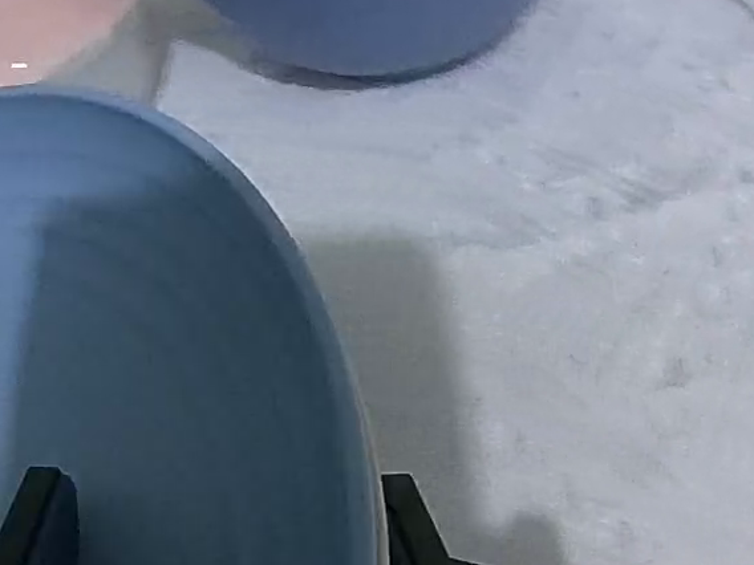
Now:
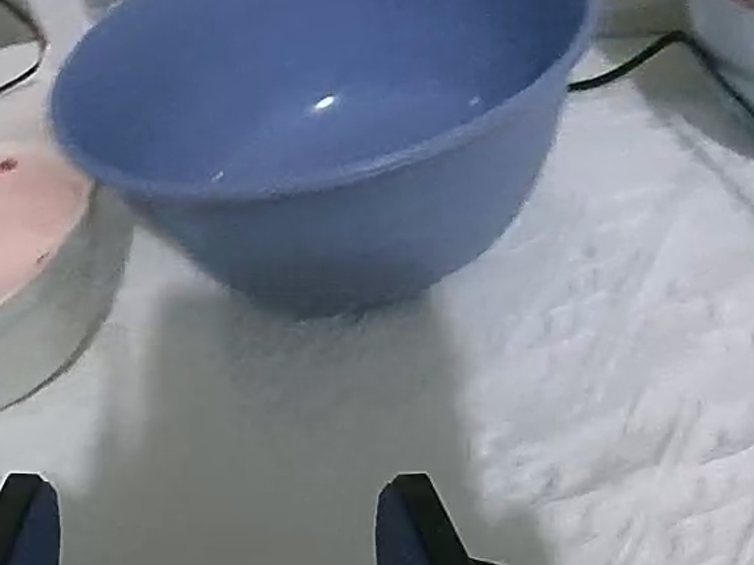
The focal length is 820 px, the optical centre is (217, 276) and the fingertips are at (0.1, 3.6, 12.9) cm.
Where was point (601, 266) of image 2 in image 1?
[616, 46]
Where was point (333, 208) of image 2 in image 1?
out of view
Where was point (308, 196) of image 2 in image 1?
out of view
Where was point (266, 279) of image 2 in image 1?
[313, 34]
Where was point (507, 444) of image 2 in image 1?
[545, 179]
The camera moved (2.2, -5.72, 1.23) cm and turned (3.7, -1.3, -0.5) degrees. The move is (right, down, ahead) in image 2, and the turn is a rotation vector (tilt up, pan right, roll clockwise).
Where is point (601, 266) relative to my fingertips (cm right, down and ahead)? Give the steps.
In image 1: (616, 46)
Lens distortion: too large to triangulate
Depth ≈ 23.5 cm
Right of the camera ≈ 11.9 cm
Down from the camera ≈ -0.3 cm
Offset = (right, down, depth) − fingertips = (11.9, -0.3, 23.5) − (0.1, 3.6, 12.9) = (11.8, -3.9, 10.6) cm
Between the fingers? no
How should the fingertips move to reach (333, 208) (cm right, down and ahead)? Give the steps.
In image 1: out of view, so can't triangulate
Depth ≈ 18.4 cm
Right of the camera = (x − centre x) × depth ÷ focal length = (333 − 217) × 18.4 ÷ 820 = 2.6 cm
Down from the camera = (y − centre y) × depth ÷ focal length = (208 − 276) × 18.4 ÷ 820 = -1.5 cm
Offset = (right, down, depth) − fingertips = (2.6, -1.5, 18.4) − (0.1, 3.6, 12.9) = (2.5, -5.1, 5.5) cm
Between the fingers? no
